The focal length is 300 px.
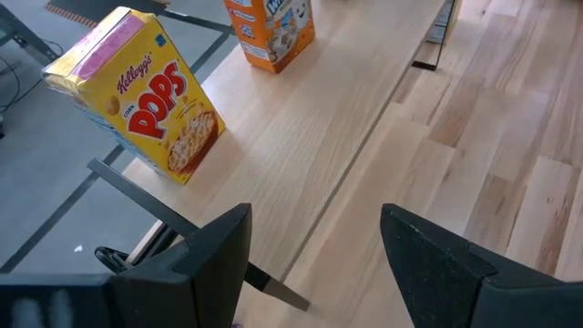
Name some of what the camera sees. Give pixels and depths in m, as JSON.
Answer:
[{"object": "yellow box", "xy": [137, 91], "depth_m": 0.202}, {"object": "orange box", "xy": [271, 33], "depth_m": 0.279}]

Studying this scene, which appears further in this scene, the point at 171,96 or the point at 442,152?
the point at 442,152

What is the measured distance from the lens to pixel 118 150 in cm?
173.2

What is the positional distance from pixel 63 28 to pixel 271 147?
3313 mm

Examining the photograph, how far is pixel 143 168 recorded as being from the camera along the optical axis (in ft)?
0.942

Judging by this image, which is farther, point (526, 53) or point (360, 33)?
point (526, 53)

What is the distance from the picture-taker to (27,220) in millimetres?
1605

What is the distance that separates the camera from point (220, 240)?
75 mm

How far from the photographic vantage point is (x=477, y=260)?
0.212 feet

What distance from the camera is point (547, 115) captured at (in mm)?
390

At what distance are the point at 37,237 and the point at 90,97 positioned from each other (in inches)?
73.94

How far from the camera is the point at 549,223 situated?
12.85 inches

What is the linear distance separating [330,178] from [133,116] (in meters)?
0.154

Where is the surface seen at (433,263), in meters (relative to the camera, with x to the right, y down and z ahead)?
(0.035, 0.024, 0.073)

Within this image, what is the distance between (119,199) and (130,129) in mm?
1582

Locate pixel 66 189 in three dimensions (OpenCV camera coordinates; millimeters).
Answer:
(-1300, 130, 1668)

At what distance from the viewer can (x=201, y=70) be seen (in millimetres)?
1959

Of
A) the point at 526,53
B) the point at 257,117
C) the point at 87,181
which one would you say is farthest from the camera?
the point at 87,181
